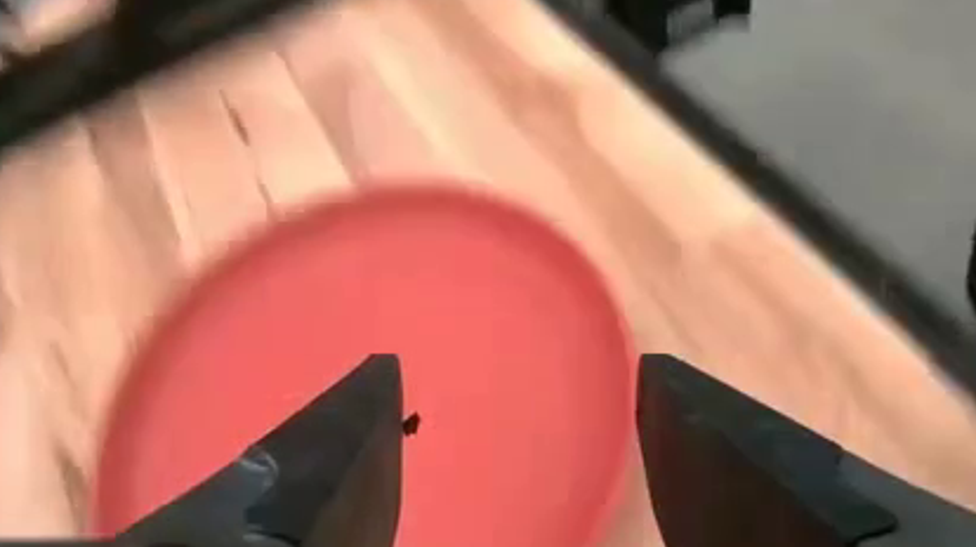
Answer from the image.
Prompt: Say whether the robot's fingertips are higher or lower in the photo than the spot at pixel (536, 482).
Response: higher

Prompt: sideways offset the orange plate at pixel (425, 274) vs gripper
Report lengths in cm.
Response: left: 2.7cm

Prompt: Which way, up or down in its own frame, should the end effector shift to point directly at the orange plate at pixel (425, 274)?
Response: down

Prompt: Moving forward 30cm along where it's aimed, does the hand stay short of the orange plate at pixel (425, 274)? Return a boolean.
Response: false

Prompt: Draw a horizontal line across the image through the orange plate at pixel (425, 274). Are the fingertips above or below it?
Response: below

